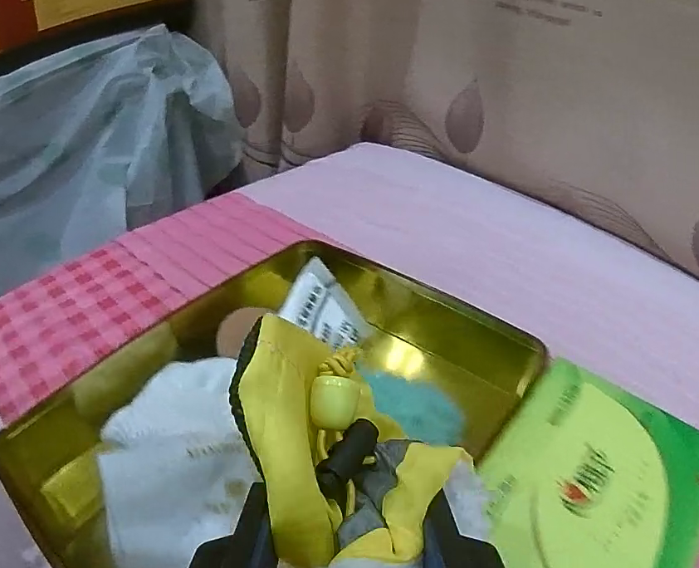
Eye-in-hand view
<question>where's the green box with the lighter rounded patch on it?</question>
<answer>to the right of the gold tin</answer>
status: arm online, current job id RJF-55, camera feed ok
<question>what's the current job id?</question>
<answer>it's RJF-55</answer>
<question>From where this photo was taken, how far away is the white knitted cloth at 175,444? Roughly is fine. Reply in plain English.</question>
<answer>Along the camera's viewing axis, the white knitted cloth at 175,444 is 7 in out.</answer>
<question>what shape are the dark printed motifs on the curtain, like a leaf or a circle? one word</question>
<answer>leaf</answer>
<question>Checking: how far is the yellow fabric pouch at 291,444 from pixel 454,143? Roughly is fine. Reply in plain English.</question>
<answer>The yellow fabric pouch at 291,444 and pixel 454,143 are 20 in apart.</answer>
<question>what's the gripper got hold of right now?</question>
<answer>it's holding a yellow and grey fabric item with a cord on it.</answer>
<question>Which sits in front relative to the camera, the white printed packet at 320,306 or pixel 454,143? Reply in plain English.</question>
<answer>Comparing the white printed packet at 320,306 with pixel 454,143, the nearer to the camera is the white printed packet at 320,306.</answer>
